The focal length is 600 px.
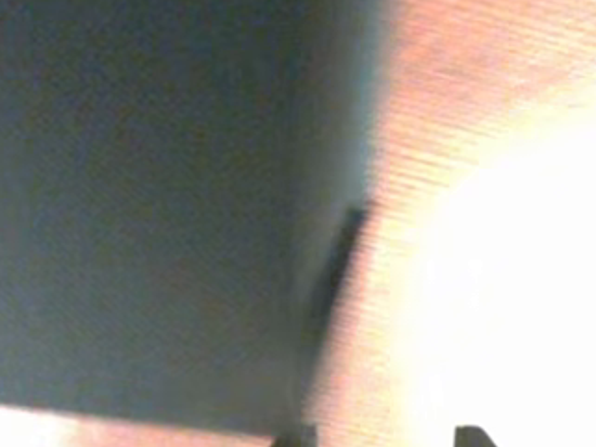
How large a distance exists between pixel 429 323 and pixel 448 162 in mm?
46

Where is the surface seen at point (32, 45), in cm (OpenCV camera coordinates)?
(-6.0, -4.1, 14.8)

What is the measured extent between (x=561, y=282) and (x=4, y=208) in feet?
0.480

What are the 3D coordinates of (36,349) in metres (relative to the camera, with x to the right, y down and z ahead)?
(-0.076, 0.037, 0.189)

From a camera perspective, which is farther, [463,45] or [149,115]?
[149,115]

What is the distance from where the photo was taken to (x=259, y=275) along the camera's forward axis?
0.163 metres

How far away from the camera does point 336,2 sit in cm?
13.1

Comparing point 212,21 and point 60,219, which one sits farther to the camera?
point 60,219

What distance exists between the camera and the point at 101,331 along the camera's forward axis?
0.181m

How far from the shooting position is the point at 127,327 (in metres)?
0.178

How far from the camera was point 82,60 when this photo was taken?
0.148 m

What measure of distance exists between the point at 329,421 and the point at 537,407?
6.1cm

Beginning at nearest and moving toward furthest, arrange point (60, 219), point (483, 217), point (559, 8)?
point (559, 8), point (483, 217), point (60, 219)

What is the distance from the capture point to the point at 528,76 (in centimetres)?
13.0

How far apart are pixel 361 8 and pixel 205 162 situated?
53mm

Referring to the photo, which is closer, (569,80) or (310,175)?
(569,80)

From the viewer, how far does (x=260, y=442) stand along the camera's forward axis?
0.189 meters

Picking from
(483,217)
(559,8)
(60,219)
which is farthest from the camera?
(60,219)

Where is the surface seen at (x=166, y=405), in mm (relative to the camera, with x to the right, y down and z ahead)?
(-39, 55, 189)

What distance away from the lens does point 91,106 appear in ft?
0.498

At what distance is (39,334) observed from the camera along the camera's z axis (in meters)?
0.186

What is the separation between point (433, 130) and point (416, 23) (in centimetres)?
2.5

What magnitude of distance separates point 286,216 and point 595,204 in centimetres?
7.6
